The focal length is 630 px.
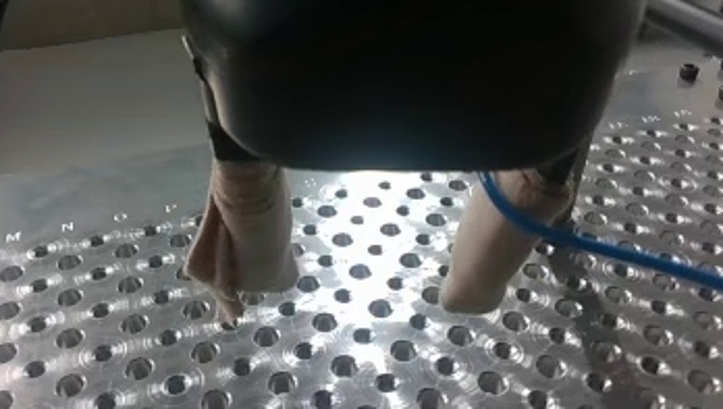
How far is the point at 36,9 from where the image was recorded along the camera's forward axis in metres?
2.11

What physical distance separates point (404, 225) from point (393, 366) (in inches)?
2.90

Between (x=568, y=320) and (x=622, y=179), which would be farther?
(x=622, y=179)

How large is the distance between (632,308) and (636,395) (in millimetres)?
39

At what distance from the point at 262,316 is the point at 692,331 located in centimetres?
14.1

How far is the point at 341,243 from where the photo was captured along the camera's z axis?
244 mm

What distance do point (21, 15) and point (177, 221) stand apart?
223.1 cm

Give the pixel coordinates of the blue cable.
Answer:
[624, 256]

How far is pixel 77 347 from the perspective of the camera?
197 millimetres

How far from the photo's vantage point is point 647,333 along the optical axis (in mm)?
208

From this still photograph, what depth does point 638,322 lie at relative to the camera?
0.21 meters

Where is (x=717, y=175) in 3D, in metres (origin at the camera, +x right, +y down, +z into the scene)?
(0.159, -0.013, 0.289)

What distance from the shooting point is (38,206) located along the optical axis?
258mm

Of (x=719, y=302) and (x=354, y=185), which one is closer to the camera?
(x=719, y=302)

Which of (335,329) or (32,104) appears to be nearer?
(335,329)

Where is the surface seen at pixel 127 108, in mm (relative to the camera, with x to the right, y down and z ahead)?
(-682, -279, 1840)

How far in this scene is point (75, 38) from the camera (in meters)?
2.20

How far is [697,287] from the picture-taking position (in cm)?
22.6
